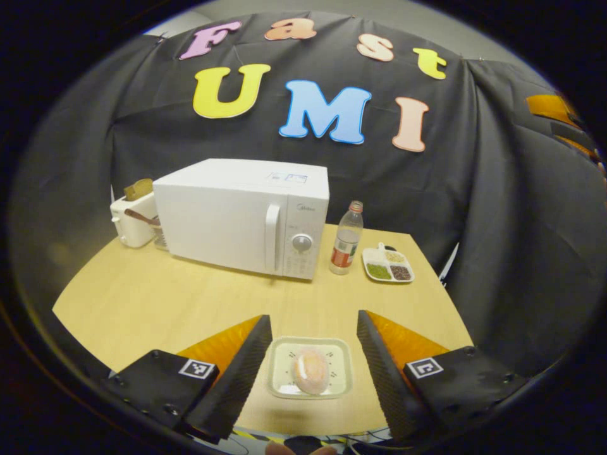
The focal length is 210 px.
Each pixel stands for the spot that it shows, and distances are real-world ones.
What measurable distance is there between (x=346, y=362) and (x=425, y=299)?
332mm

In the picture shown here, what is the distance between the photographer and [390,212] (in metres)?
0.927

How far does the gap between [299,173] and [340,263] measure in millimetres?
316

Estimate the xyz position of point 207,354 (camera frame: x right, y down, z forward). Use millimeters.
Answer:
(-52, 75, 77)

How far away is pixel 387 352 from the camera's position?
0.079m

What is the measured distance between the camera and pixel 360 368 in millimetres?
298

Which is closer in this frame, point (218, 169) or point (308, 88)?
point (218, 169)

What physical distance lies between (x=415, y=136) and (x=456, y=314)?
33.88 inches

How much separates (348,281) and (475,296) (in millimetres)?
663

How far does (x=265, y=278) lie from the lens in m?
0.531

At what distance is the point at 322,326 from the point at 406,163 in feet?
2.793

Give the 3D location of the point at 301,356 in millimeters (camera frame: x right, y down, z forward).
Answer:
(-7, 250, 281)

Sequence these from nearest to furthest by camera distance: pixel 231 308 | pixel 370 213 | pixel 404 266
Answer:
pixel 231 308, pixel 404 266, pixel 370 213

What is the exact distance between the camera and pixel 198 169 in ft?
1.769

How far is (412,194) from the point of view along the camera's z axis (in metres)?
0.872

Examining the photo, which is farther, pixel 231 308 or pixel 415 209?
pixel 415 209

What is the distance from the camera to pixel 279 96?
684 millimetres

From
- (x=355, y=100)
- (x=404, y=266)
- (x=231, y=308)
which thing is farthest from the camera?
(x=355, y=100)

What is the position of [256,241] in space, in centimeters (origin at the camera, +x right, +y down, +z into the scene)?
(-11.2, 3.6, 47.0)

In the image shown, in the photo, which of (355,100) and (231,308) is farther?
(355,100)

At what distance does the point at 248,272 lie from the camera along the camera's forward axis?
1.779 ft

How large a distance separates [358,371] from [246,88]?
3.649ft

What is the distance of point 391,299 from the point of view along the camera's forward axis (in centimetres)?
48.6
